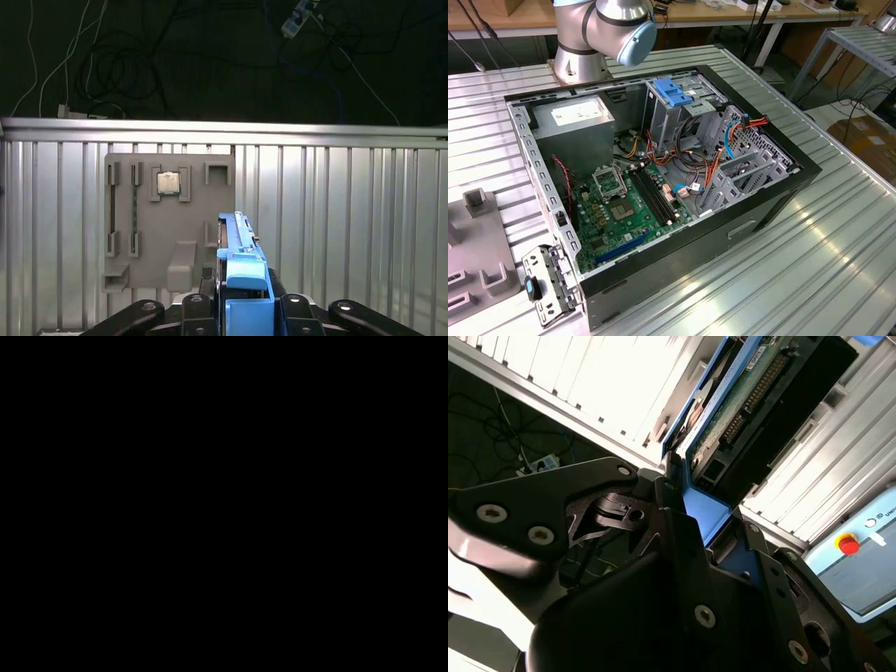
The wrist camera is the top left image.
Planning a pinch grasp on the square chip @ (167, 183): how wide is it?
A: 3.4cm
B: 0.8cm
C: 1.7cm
A
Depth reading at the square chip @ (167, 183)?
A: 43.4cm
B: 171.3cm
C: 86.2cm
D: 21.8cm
A
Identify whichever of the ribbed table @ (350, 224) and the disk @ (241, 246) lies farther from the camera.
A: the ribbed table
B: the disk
A
